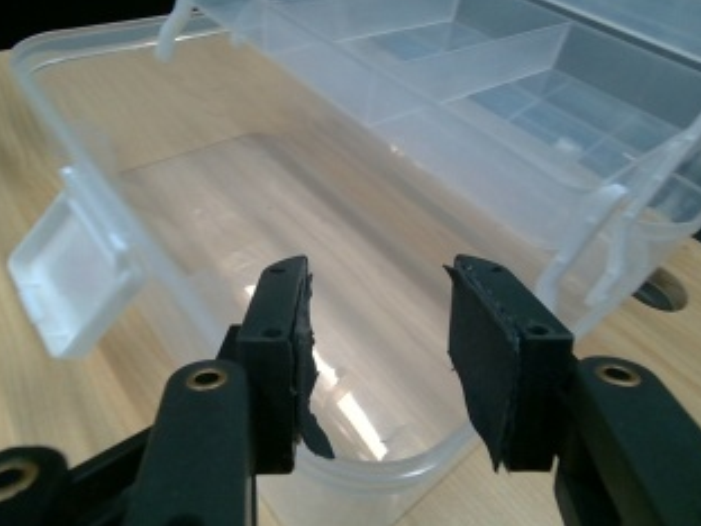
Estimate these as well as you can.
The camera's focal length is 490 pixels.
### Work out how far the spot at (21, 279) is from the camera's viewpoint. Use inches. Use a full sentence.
The spot at (21, 279) appears at a camera distance of 8.4 in.

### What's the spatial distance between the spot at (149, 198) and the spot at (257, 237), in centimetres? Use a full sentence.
The vector from the spot at (149, 198) to the spot at (257, 237) has a length of 8.7 cm.

